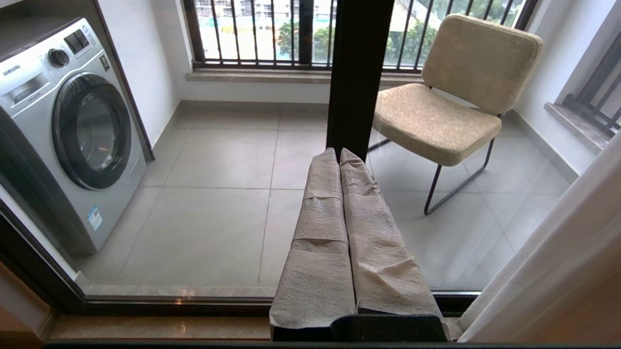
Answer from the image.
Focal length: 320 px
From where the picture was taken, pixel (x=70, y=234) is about 1.27m away.
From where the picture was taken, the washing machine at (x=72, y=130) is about 1.15m away.
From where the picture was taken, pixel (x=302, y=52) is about 2.13m away.
